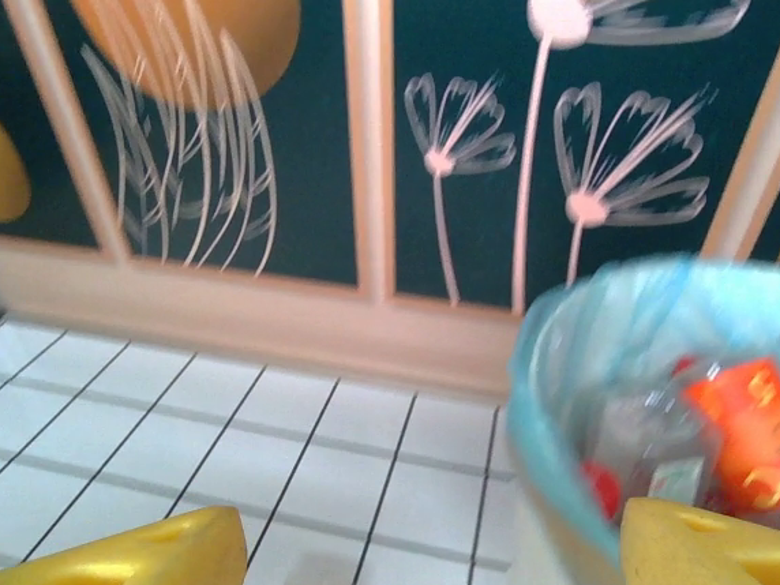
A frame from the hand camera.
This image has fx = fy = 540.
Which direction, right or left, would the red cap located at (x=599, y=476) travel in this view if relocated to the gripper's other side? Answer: Left
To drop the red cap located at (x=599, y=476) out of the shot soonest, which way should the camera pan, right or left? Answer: Left
